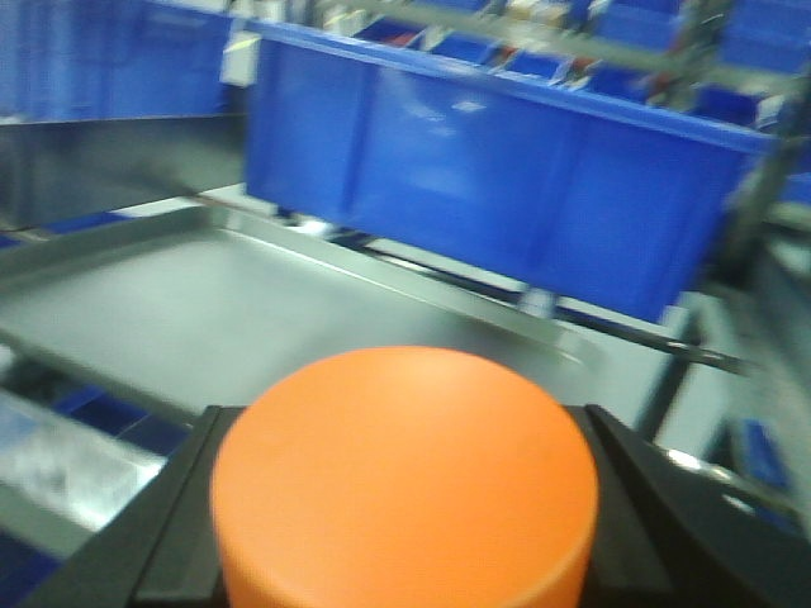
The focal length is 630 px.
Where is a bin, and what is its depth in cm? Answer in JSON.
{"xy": [507, 177], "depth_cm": 56.0}
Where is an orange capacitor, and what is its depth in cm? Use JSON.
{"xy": [406, 481], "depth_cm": 7.3}
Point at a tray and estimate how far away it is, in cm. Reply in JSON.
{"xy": [190, 317], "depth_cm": 37.7}
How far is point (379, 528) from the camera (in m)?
0.068
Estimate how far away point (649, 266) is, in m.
0.541
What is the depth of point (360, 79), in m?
0.572
